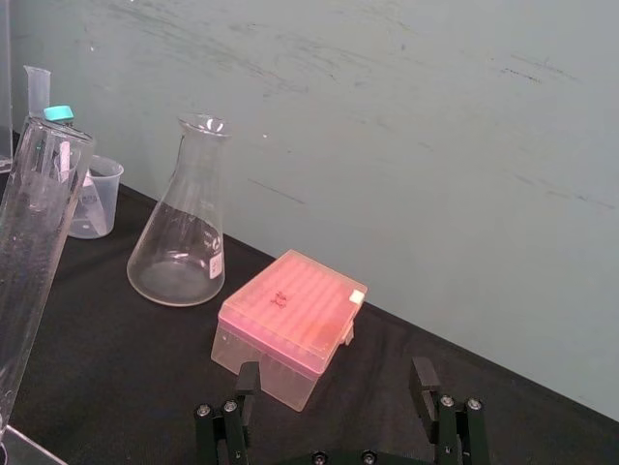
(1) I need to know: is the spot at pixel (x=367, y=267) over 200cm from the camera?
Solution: no
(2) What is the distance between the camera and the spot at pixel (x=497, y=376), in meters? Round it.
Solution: about 0.38m
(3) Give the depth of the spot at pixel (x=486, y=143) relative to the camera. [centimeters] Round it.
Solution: about 57cm
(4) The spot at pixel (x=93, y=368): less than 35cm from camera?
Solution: yes
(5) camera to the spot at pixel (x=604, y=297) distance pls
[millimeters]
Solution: about 585mm
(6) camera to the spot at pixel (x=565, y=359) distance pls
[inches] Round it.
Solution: about 25in
